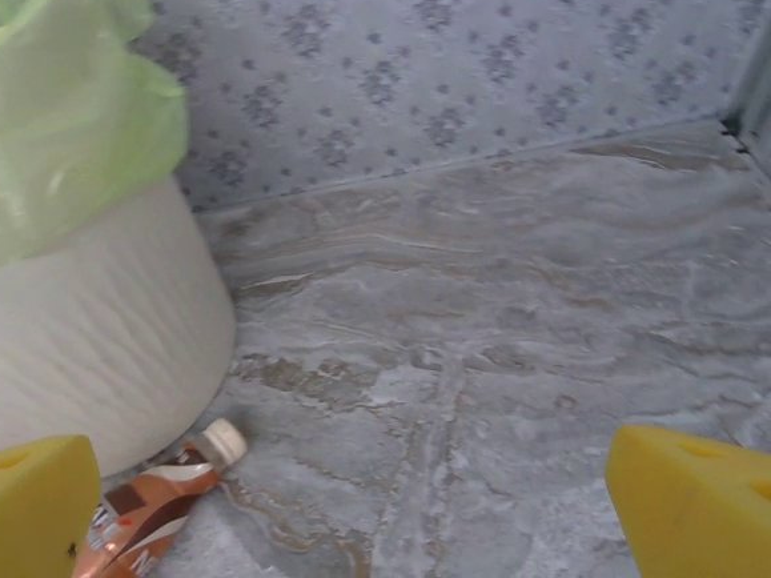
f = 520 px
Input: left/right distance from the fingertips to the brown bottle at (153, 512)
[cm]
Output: left: 12.2 cm
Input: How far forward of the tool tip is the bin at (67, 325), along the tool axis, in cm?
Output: 16.4 cm
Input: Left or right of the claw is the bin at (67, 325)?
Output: left
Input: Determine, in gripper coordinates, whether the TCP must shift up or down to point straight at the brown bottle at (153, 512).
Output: down
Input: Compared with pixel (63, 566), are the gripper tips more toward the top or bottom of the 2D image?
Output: top
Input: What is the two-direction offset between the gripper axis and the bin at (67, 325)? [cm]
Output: left: 14.8 cm and down: 7.7 cm
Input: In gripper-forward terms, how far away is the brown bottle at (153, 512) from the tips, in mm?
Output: 158 mm
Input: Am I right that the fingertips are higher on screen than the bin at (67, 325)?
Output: no
